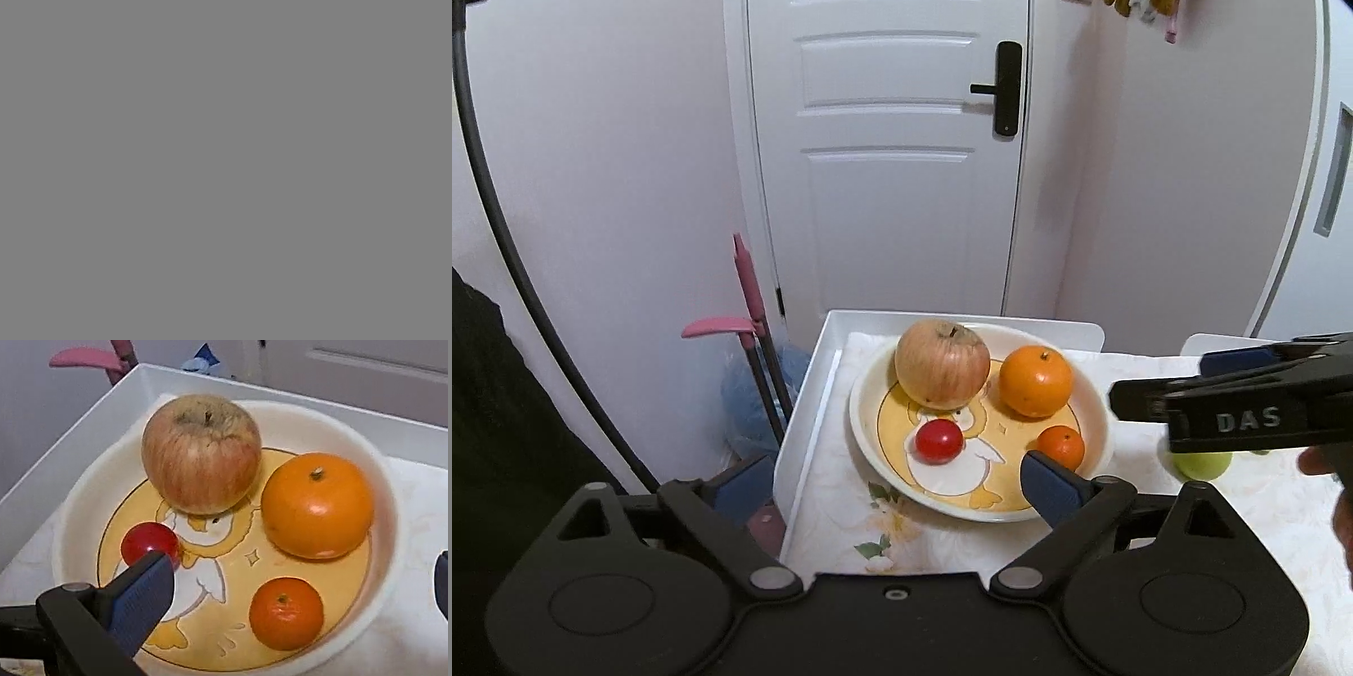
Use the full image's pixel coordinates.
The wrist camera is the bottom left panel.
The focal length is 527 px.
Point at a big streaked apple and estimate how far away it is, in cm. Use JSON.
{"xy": [200, 454], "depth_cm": 28.0}
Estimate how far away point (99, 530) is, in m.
0.309
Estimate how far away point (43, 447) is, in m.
0.896
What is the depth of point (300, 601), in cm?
24.1
